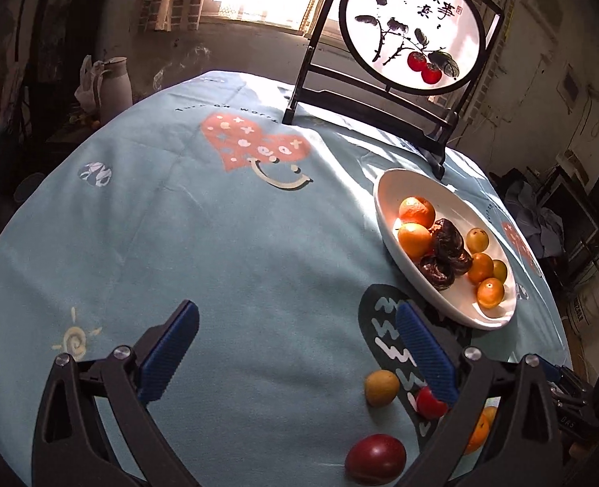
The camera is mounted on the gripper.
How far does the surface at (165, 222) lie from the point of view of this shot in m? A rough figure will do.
0.19 meters

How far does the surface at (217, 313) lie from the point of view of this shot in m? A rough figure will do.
0.16 meters

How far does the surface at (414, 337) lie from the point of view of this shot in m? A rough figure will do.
0.10 meters

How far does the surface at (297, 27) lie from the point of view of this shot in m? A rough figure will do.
0.72 meters

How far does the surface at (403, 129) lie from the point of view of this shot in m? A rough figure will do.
0.46 meters

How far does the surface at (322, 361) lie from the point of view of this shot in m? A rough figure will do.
0.16 meters

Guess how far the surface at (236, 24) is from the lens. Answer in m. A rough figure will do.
0.70 meters

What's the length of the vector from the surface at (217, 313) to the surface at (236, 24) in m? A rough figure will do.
1.13 meters

